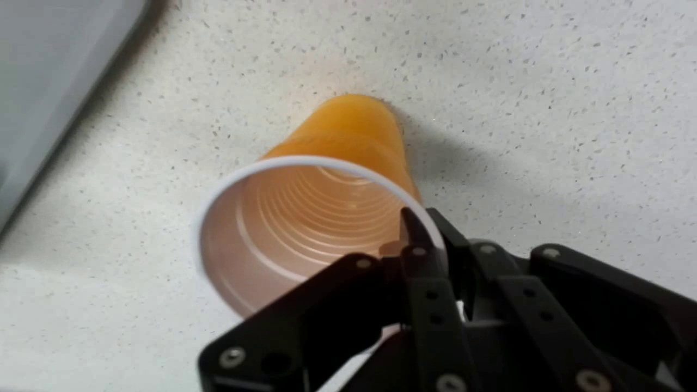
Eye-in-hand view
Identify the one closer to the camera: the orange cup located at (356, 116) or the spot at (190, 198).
the orange cup located at (356, 116)

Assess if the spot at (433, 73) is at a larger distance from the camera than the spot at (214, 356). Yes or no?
yes

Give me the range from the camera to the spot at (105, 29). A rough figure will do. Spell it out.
one hundred ninety-two millimetres

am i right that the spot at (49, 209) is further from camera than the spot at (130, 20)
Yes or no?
yes

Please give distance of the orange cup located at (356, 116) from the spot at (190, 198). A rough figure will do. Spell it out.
one hundred forty-seven millimetres

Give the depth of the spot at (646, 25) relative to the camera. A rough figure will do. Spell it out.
two hundred twelve millimetres

